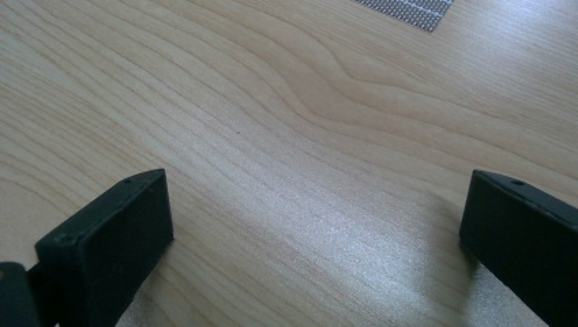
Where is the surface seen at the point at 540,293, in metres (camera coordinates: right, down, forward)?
(0.054, 0.028, 0.063)

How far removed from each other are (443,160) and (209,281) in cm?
9.1

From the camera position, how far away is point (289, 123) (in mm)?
115

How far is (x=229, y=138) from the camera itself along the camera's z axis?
0.368 feet

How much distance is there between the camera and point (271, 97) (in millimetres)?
121

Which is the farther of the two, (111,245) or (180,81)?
(180,81)

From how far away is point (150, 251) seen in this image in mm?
73

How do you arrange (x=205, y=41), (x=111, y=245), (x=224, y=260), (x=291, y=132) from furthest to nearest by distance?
(x=205, y=41)
(x=291, y=132)
(x=224, y=260)
(x=111, y=245)

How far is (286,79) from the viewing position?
0.125 m

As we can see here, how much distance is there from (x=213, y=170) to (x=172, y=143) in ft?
0.066

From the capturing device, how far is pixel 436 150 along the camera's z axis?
0.362 feet

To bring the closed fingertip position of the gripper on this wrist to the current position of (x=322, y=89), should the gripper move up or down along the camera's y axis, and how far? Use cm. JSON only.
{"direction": "up", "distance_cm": 3.7}

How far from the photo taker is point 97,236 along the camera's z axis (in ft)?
0.182

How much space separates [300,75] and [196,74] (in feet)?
0.145

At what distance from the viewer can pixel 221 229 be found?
3.80 inches

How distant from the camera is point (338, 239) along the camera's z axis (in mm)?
96

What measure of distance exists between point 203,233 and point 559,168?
12.8 cm

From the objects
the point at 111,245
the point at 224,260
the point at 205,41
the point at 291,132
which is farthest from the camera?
the point at 205,41

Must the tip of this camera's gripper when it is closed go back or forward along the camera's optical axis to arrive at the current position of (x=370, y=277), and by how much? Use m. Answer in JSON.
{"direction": "back", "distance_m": 0.022}

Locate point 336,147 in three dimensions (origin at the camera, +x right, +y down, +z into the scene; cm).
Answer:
(1.8, -0.6, 11.1)

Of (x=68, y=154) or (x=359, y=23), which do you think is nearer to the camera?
(x=68, y=154)

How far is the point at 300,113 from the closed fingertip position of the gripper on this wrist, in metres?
0.027

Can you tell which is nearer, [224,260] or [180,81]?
[224,260]

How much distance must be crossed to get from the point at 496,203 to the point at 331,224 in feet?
0.151

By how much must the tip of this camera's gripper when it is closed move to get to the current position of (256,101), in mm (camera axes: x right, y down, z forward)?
(-22, -31, 8)

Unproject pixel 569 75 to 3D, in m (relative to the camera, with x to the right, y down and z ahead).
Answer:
(0.119, -0.037, 0.125)
